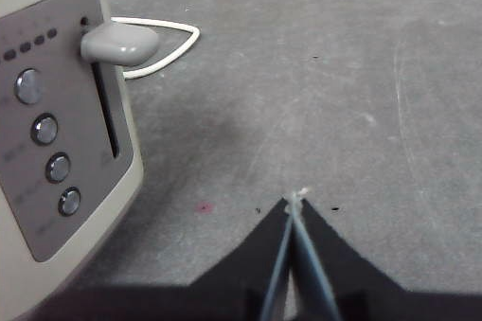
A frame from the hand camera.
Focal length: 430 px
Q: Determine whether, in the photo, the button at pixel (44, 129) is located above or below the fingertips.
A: Above.
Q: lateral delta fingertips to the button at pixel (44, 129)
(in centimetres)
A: Left by 10.7 cm.
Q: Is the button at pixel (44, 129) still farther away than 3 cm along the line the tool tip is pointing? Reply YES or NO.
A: YES.
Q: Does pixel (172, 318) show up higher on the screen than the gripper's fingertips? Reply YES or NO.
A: NO.
